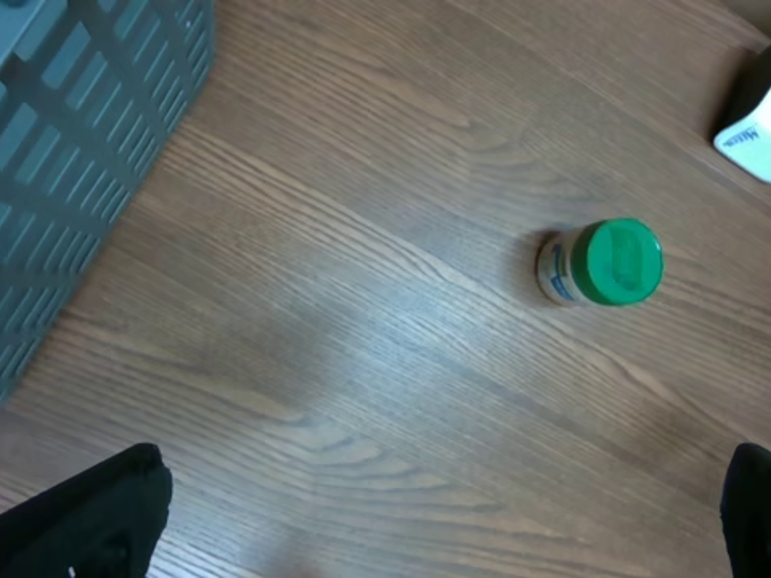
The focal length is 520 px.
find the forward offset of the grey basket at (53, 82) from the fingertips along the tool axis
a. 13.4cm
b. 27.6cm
a
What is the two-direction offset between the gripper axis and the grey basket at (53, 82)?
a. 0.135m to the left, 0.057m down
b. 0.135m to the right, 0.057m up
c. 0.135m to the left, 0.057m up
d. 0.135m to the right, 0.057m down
c
